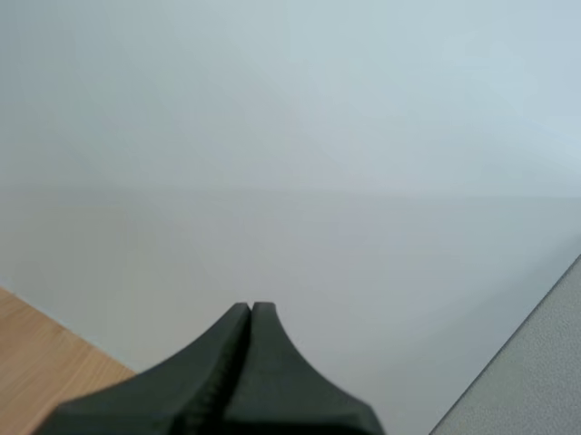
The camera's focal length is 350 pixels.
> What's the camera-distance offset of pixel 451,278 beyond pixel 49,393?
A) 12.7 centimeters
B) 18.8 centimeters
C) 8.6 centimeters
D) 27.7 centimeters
A
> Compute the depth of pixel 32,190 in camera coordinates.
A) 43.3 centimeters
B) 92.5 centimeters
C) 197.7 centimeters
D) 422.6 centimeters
A
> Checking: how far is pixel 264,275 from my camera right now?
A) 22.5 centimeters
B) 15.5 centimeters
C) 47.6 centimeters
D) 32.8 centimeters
C
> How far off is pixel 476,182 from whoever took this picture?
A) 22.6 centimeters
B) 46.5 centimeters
B
